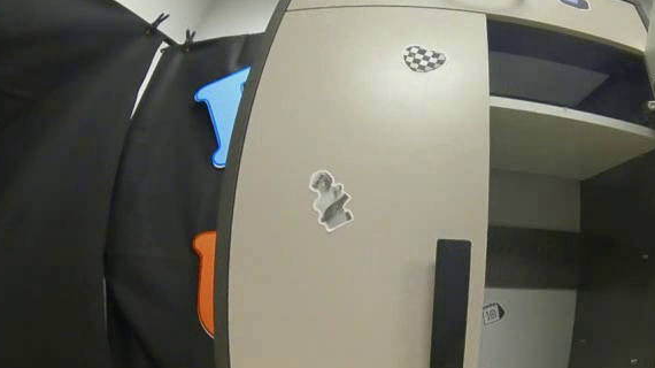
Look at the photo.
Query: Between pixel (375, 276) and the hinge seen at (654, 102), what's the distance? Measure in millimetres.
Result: 425 millimetres
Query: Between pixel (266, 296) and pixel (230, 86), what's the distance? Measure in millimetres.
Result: 777 millimetres
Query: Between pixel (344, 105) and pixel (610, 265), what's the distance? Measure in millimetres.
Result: 470 millimetres
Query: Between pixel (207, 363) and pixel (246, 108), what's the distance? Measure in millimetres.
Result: 678 millimetres
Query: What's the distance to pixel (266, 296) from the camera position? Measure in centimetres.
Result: 33.8 centimetres
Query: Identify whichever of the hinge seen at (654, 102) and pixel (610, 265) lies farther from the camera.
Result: pixel (610, 265)
